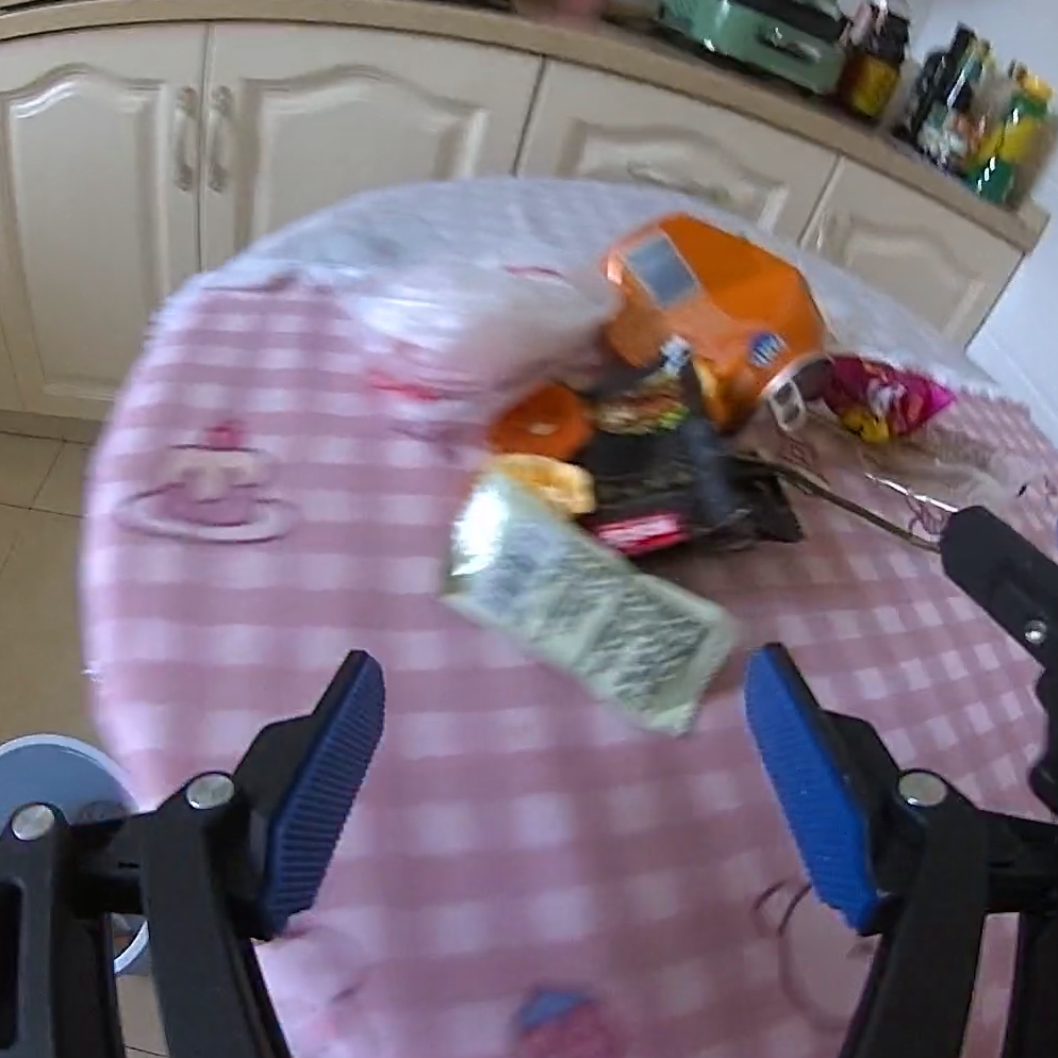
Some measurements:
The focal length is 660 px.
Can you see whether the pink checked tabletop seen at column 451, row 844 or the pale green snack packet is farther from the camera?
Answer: The pale green snack packet
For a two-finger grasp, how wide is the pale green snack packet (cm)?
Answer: Approximately 3.5 centimetres
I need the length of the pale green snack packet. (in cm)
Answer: Approximately 8.7 centimetres
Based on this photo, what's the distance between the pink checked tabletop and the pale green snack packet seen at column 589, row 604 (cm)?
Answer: Approximately 7.1 centimetres
